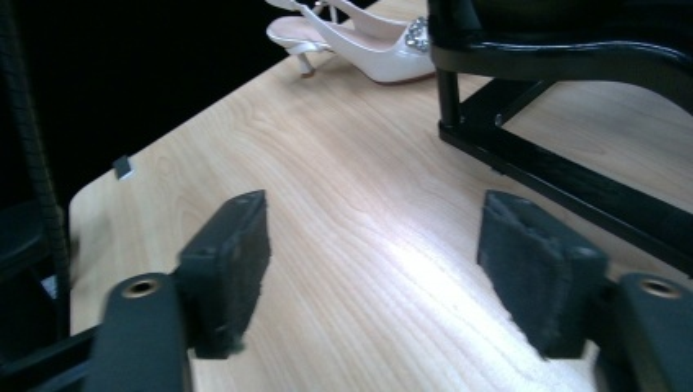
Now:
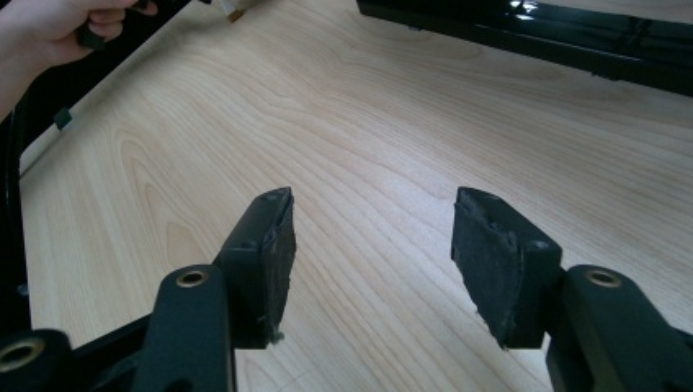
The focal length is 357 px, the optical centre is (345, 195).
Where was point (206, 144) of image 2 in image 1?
[275, 241]
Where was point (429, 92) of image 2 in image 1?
hidden
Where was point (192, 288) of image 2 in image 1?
on the gripper
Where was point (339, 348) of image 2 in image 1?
out of view
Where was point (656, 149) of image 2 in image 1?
out of view
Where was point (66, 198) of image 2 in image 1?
[120, 261]
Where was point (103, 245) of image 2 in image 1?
hidden
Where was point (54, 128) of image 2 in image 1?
[112, 175]
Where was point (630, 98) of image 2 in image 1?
out of view
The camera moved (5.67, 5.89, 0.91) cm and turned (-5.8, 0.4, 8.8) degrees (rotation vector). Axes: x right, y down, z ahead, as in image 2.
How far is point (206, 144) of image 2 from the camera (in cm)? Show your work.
Match in image 1: (275, 241)
Lens distortion: small
Corrected for the turn = (275, 241) rotated by (5.8, -0.4, -8.8) degrees = (278, 215)
Disparity in x = 278 − 206 = 72 px
Pixels from centre = 278 − 345 = -67 px
Depth = (focal length × move right − pixels from centre × move ahead) ÷ disparity = (357 × 5.67 − (-67) × 0.91) ÷ 72 = (2024.19 − (-60.97)) ÷ 72 = 2085.16 ÷ 72 = 29.0 cm
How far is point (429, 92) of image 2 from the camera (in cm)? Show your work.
Match in image 1: hidden, so can't triangulate
Depth by eye ≈ 22.2 cm
